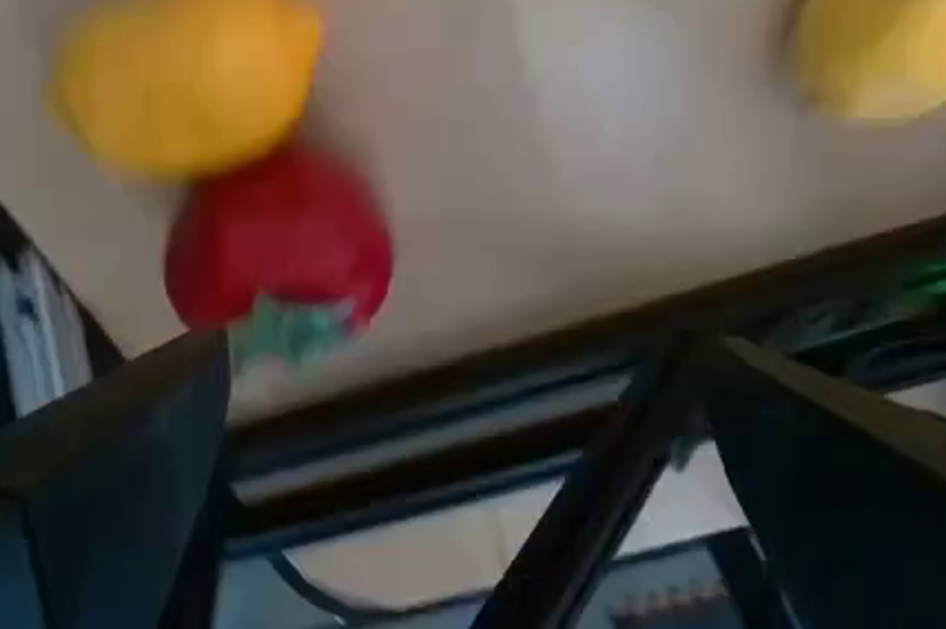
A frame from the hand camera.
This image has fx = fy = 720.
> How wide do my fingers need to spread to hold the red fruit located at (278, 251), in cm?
about 6.8 centimeters
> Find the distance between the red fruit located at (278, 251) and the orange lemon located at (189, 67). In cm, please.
about 5.5 centimeters
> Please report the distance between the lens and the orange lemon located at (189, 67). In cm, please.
about 17.9 centimeters
